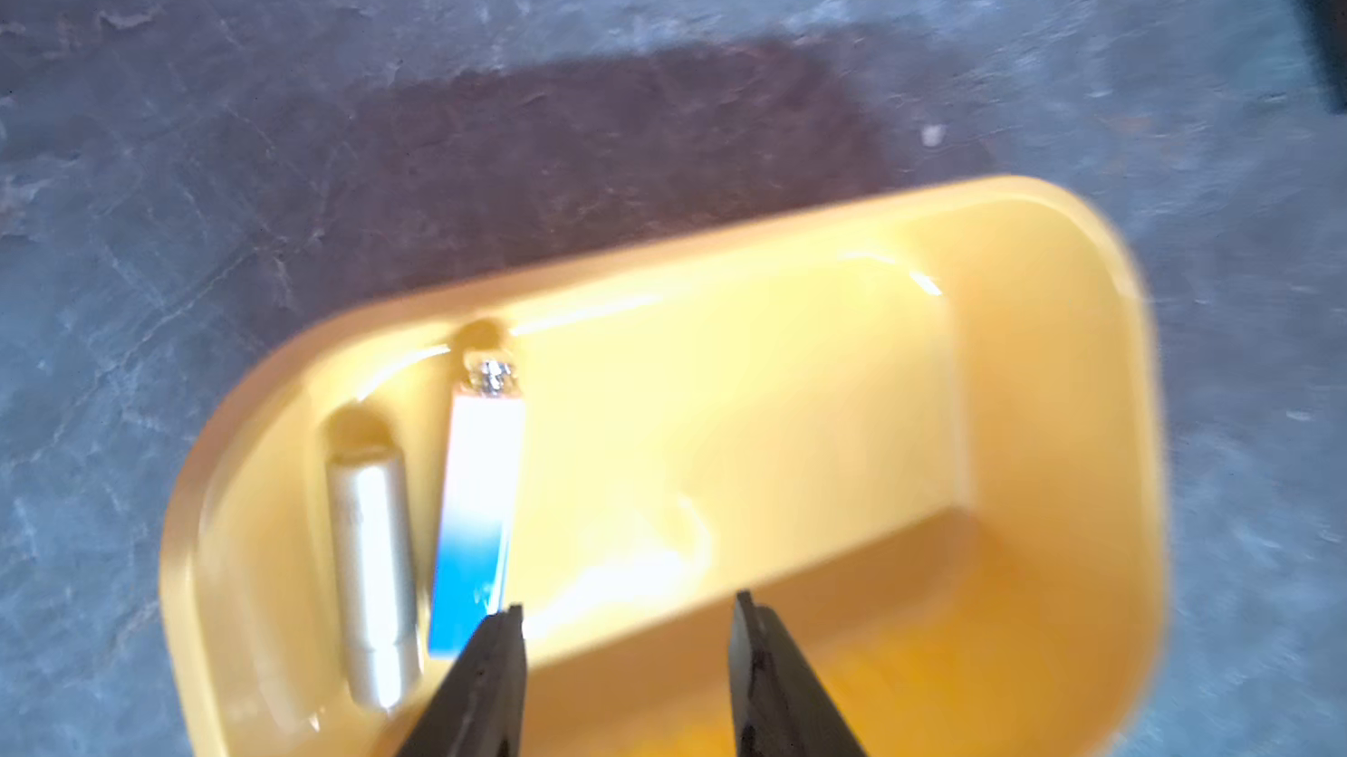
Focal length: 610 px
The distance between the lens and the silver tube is six inches.
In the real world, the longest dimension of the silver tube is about three inches.
